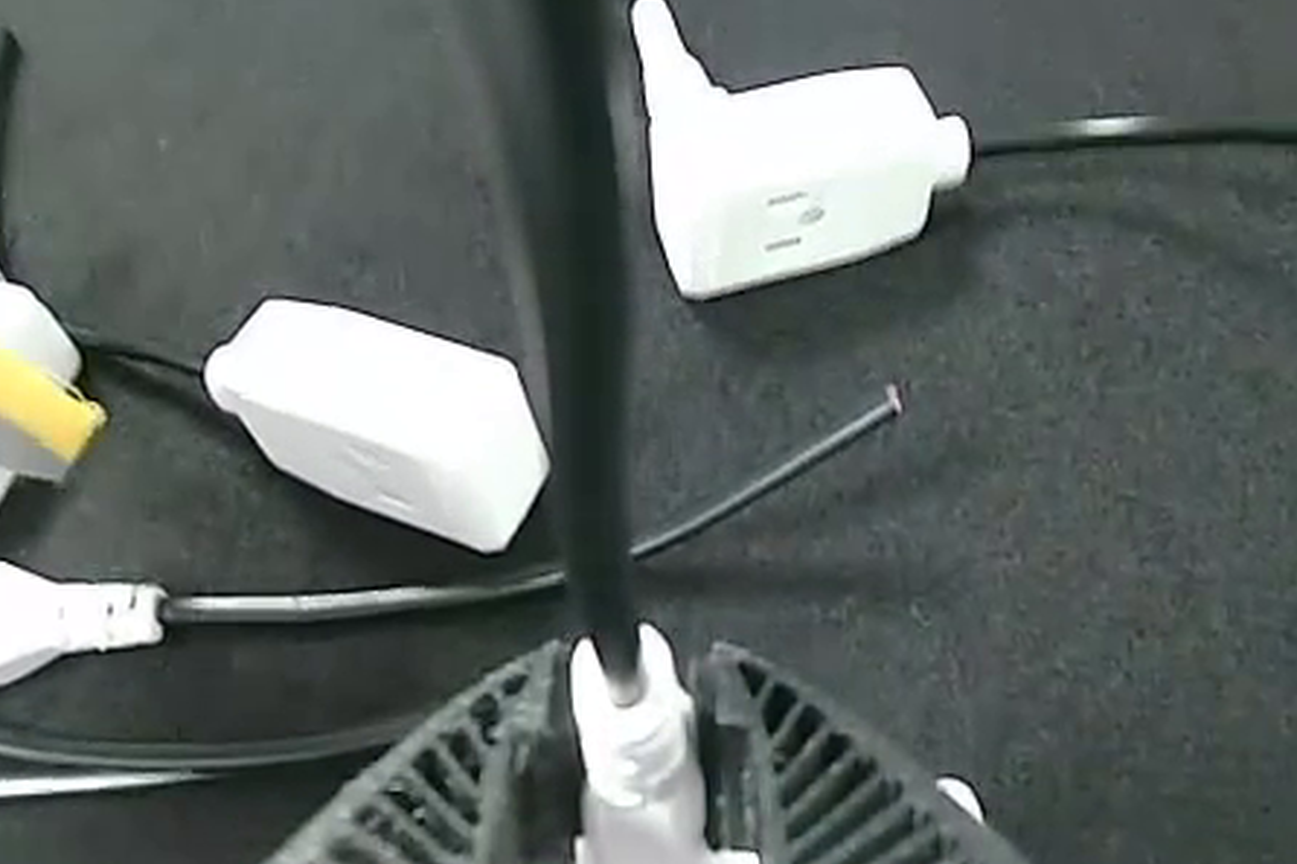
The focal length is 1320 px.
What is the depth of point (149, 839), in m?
0.201
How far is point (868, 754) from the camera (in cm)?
11.1
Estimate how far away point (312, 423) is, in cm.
20.7
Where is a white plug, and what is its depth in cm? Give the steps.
Pixel: (644, 842)
Edges: (582, 790), (701, 786)
Size in pixels = sqrt((701 - 582)^2 + (790 - 786)^2) = 119 px
True size ≈ 1.1 cm
Distance = focal length * true size / size in pixels = 1320 * 1.1 / 119 = 12.2 cm
